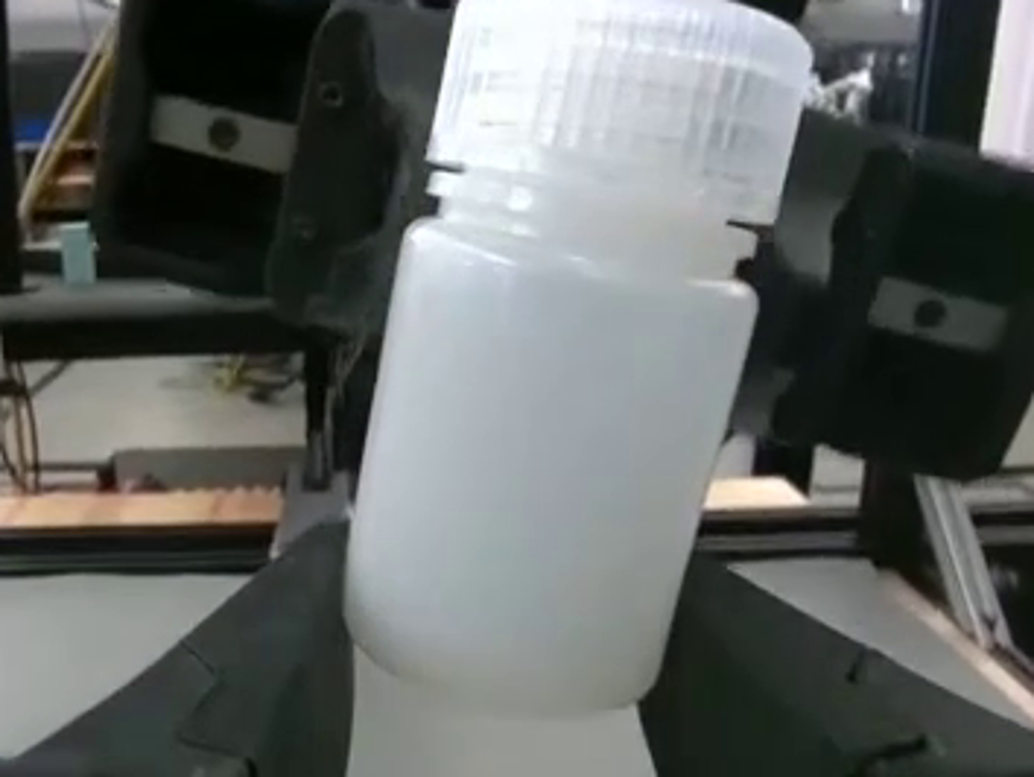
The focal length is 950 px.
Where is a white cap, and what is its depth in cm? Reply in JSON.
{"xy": [623, 83], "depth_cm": 7.0}
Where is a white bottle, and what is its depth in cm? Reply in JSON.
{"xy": [571, 311], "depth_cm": 7.1}
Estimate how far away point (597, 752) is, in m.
0.476
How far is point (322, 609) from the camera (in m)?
0.084
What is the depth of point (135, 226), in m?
0.187
